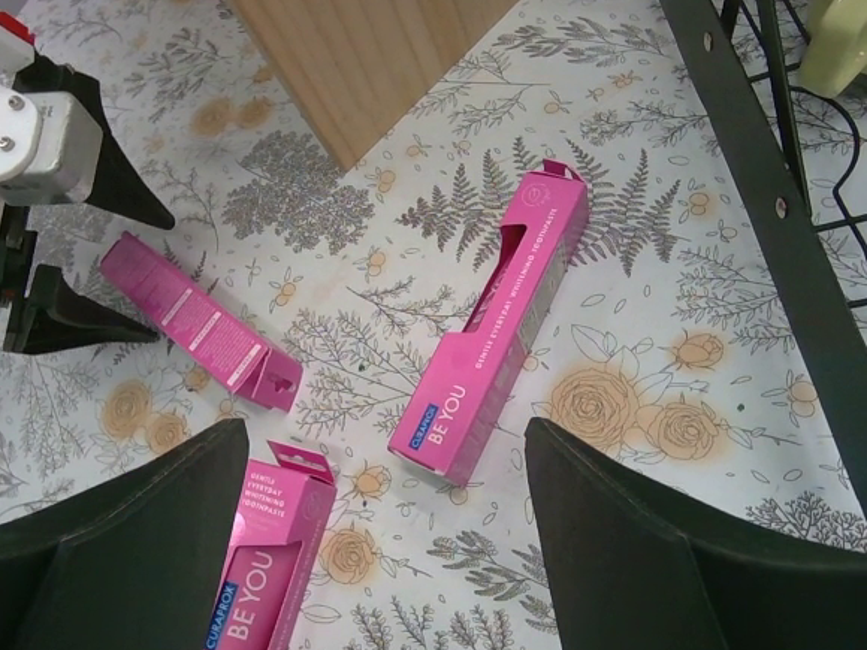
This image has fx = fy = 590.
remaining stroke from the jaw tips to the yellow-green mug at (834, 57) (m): 0.162
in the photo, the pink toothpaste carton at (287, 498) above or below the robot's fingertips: below
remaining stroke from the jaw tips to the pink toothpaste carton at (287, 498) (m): 0.049
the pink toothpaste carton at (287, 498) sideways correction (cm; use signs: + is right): -4.8
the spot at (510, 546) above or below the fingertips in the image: below
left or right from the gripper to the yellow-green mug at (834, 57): right
